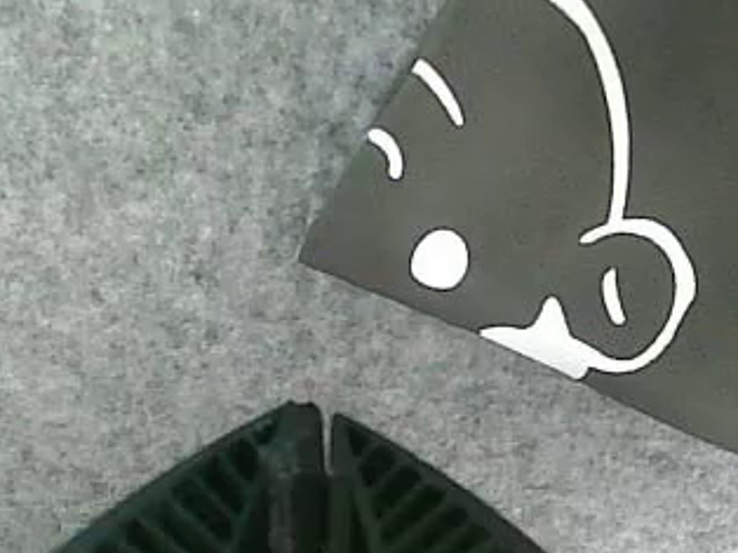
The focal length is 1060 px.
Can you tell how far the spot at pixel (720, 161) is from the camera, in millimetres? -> From where the picture was taken, the spot at pixel (720, 161) is about 186mm away.
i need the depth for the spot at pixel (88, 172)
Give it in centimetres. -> In this image, the depth of the spot at pixel (88, 172) is roughly 19.9cm.
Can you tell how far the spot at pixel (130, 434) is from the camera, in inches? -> From the lens, the spot at pixel (130, 434) is about 8.6in away.
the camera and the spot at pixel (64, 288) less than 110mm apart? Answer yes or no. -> No
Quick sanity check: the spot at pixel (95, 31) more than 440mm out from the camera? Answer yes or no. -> No
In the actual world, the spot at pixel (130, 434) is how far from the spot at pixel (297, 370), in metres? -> Going straight from the spot at pixel (130, 434) to the spot at pixel (297, 370) covers 0.037m.
